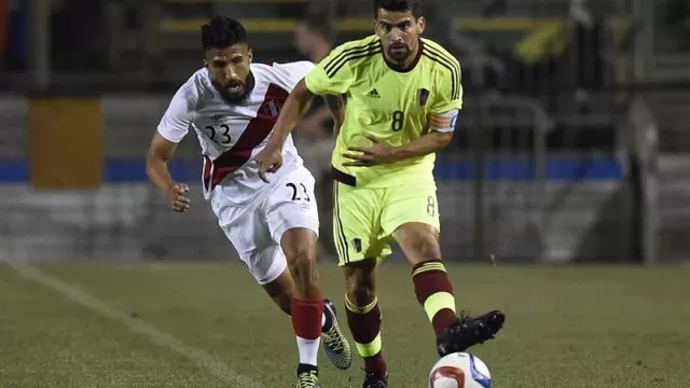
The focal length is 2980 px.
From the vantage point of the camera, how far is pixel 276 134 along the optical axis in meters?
14.6

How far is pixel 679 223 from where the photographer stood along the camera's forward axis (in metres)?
36.2

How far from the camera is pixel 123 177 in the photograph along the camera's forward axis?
1476 inches

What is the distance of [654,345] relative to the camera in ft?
65.4

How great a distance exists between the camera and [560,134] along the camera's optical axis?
3684cm

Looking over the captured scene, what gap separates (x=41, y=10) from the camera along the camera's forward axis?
37844 mm

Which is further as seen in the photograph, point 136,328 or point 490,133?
point 490,133

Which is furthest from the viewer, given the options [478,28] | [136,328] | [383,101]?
[478,28]

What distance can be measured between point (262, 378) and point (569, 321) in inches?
284

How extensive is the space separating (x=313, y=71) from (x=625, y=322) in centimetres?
890

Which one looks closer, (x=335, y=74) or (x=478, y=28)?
(x=335, y=74)

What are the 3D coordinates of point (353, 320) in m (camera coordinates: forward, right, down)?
(15.23, 0.04, 0.65)

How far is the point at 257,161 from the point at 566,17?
76.9ft

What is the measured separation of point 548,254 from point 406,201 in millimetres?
22182

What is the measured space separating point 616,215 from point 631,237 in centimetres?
39

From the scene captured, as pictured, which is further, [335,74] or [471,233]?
[471,233]

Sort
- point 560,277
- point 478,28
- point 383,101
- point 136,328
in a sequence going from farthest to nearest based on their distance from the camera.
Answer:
point 478,28
point 560,277
point 136,328
point 383,101

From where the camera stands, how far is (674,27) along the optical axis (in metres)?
37.0

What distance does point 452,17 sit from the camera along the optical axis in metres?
37.7

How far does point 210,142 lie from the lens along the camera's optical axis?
664 inches

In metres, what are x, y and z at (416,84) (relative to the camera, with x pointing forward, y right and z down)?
(14.34, 0.34, -0.53)

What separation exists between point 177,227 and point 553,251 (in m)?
4.71

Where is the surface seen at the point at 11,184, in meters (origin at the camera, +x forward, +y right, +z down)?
(36.84, -4.12, -0.11)
